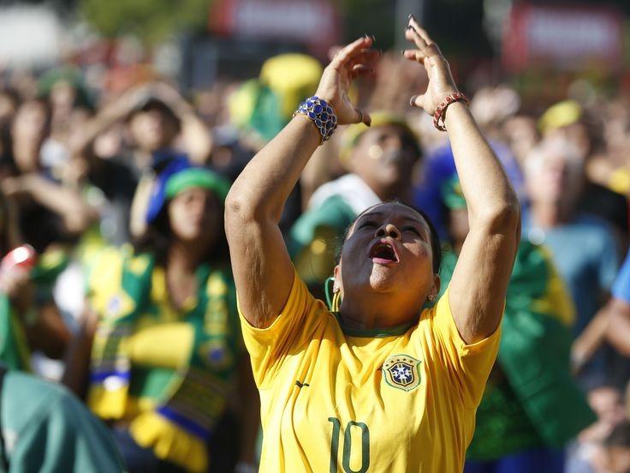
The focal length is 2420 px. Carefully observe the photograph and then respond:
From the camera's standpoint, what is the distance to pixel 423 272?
666 centimetres

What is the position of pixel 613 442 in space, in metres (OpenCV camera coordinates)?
(1.53, 1.05, 12.37)

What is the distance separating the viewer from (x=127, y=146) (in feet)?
55.8

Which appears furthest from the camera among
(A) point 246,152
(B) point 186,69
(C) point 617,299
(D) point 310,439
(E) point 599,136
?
(B) point 186,69

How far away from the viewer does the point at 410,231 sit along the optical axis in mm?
6769

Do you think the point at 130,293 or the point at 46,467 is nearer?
the point at 46,467

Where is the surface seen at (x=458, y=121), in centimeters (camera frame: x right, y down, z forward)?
(38, -30, 637)

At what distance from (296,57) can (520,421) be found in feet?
19.8

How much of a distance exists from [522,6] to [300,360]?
153ft

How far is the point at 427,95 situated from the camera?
21.8ft

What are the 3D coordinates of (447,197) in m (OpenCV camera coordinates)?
(0.63, -0.19, 11.51)

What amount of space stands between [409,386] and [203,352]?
4468 mm

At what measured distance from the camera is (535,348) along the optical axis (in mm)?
10476

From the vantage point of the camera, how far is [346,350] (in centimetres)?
645

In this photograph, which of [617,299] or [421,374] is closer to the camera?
[421,374]

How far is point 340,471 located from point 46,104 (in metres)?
10.7

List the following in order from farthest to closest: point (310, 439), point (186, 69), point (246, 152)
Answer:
point (186, 69), point (246, 152), point (310, 439)

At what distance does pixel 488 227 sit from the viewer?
6.08 m

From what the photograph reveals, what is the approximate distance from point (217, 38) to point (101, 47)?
15529 mm

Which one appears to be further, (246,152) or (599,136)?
(599,136)

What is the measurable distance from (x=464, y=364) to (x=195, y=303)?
462 centimetres

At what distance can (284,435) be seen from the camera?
6148 mm

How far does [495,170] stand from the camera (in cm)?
618
